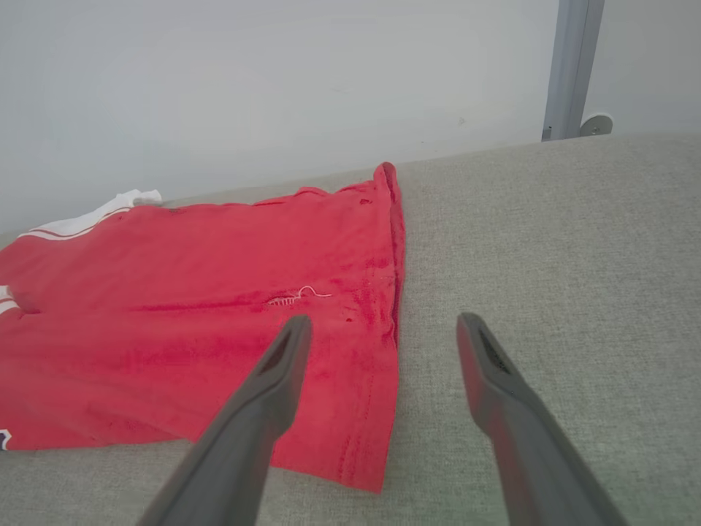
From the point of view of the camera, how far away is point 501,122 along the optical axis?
487 mm

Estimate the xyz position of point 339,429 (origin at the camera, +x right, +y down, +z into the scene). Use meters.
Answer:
(-0.005, 0.080, 0.173)

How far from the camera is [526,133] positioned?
49.6 centimetres

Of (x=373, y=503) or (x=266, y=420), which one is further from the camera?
(x=373, y=503)

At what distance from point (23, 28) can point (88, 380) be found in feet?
1.512

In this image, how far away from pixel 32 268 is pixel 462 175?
15.94 inches

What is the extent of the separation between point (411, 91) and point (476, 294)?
1.133 ft

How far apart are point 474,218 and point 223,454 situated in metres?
0.241

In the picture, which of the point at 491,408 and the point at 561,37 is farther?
the point at 561,37

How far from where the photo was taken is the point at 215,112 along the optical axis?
0.500 metres

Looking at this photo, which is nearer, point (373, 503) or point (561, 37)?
point (373, 503)

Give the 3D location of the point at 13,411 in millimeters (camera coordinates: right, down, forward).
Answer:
(-203, 90, 223)

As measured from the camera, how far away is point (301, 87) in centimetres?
46.9

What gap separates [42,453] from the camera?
220mm

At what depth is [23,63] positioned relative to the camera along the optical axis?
46.0 centimetres

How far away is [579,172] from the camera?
0.922ft

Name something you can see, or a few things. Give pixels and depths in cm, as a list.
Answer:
- garment [202, 307]: 24.5 cm
- pale wall [202, 88]: 47.7 cm
- metal post [571, 66]: 43.5 cm

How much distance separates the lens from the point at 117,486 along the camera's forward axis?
195 millimetres
